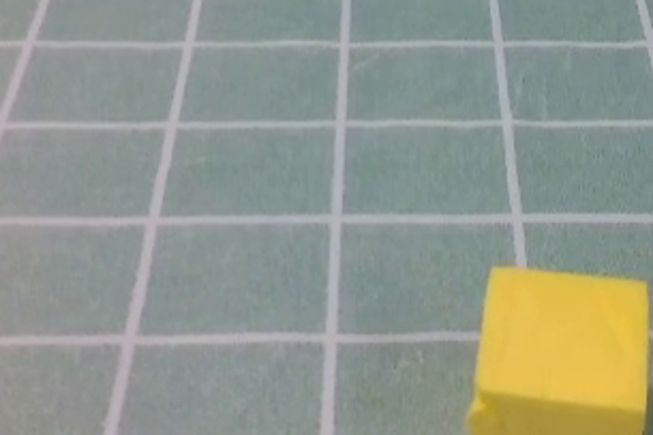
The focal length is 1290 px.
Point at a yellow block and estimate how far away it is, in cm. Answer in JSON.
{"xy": [562, 384], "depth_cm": 25.8}
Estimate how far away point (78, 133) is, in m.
0.370
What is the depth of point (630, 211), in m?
0.347
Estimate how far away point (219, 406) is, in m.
0.297
